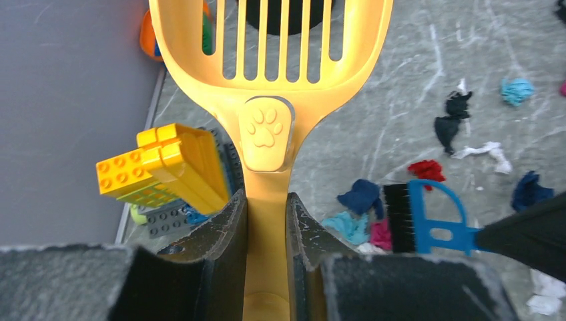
Input: how far away is the spot at pixel (x=169, y=170) from the camera in this shot
Answer in a sentence.
Output: The spot at pixel (x=169, y=170) appears at a camera distance of 0.237 metres.
Input: How far does the camera sit from the spot at pixel (x=282, y=148)? Answer in a sentence.
Output: The range from the camera to the spot at pixel (x=282, y=148) is 0.112 metres.
Input: Taking 0.8 metres as the threshold, is the spot at pixel (x=430, y=46) beyond it from the camera?
Output: nope
Input: Which one is closer to the lens, the spot at pixel (x=310, y=92) or the spot at pixel (x=503, y=123), in this image? Answer in a sentence.
Output: Between the spot at pixel (x=310, y=92) and the spot at pixel (x=503, y=123), the lens is nearest to the spot at pixel (x=310, y=92).
Input: Would you say the spot at pixel (x=360, y=261) is behind the spot at pixel (x=52, y=105), depth-wise, from the camera's view?
Output: nope
Input: Judging from the image, how far is the spot at pixel (x=52, y=105) from the spot at pixel (x=310, y=92)? Reply in plain English.
Output: Straight-line distance, the spot at pixel (x=52, y=105) to the spot at pixel (x=310, y=92): 0.382 metres.
